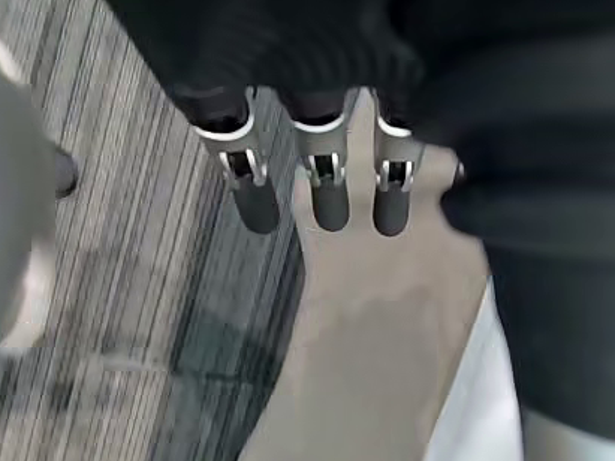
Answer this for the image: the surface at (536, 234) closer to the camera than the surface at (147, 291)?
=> yes
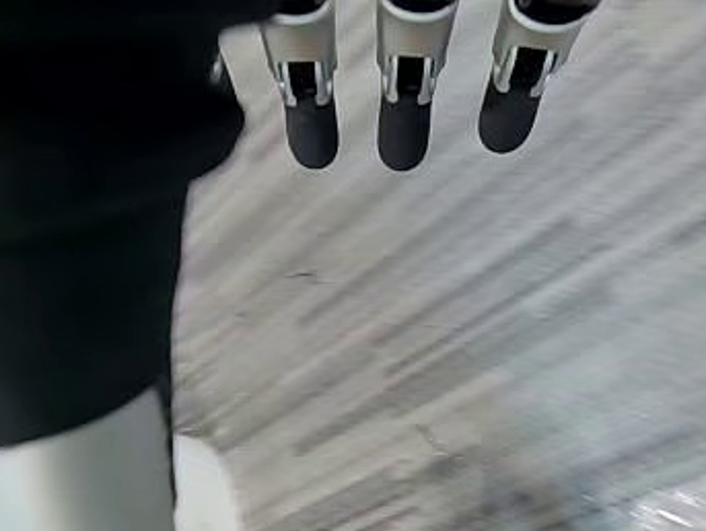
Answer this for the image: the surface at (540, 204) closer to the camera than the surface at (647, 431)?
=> no
